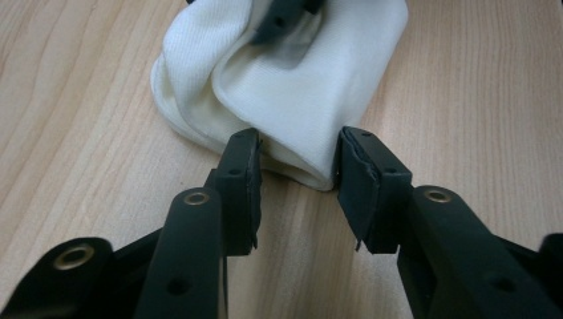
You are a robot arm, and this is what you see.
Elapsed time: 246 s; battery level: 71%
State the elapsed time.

246 seconds

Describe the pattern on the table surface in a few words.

Light wood grain

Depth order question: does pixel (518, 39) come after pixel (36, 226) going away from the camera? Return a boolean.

true

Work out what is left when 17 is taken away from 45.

28

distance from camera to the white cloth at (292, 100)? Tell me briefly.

The range from the camera to the white cloth at (292, 100) is 87 mm.

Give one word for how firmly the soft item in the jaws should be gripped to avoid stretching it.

Gently

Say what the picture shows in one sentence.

A black robot gripper is closing on a folded piece of white fabric on a pale wooden surface, with part of another dark object at the top.

